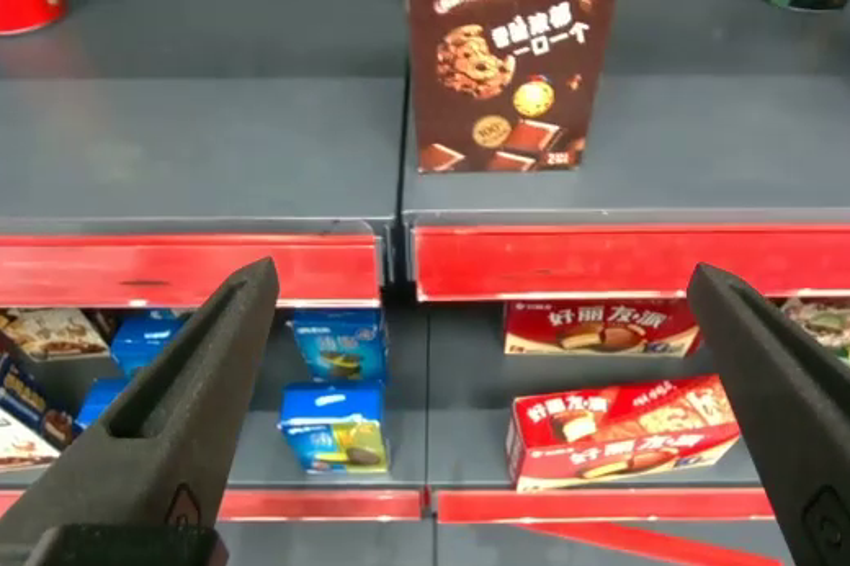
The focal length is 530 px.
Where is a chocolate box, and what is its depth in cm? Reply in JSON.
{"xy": [507, 54], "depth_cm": 28.3}
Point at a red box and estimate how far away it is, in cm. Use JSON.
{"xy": [612, 432], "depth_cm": 55.0}
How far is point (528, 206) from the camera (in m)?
0.317
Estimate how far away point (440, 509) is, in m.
0.629
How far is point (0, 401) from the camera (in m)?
0.520
